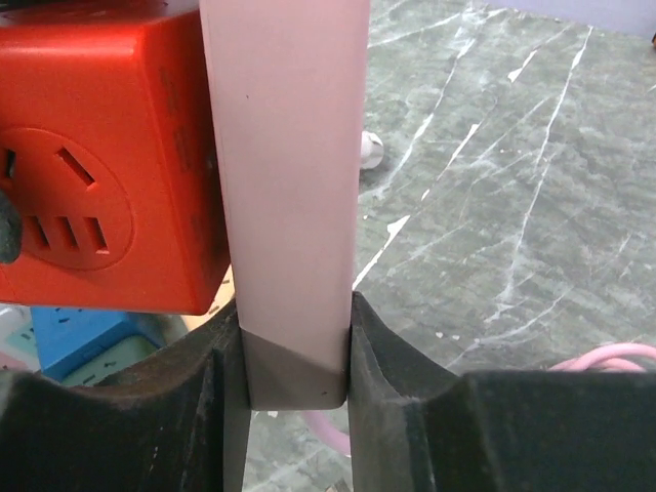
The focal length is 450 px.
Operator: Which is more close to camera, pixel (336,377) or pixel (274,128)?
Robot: Pixel (274,128).
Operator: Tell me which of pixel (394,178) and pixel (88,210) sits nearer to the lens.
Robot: Pixel (88,210).
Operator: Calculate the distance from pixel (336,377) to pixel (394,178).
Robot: About 279 millimeters.
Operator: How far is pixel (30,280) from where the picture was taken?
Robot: About 94 millimeters.
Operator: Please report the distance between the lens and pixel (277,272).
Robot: About 97 millimeters.
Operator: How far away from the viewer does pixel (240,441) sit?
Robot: About 113 millimeters.
